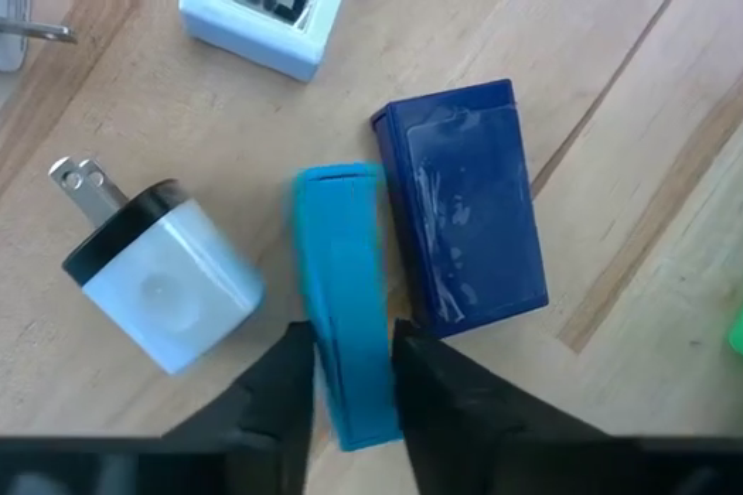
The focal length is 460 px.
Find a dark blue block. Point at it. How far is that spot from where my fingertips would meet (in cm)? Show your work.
Where the fingertips would meet: at (355, 339), depth ≈ 11.0 cm
Dark blue block: at (447, 132), depth ≈ 11.2 cm
Forward = object depth - fingertip depth = 11.2 - 11.0 = 0.2 cm
Right of the fingertips ≈ 2.3 cm
Down from the fingertips ≈ -5.0 cm
Straight-line distance = √(forward² + right² + down²) = √(0.2² + 2.3² + (-5.0)²) = 5.5 cm
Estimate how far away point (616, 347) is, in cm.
14.5
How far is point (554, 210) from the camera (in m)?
0.136
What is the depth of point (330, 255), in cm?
9.1
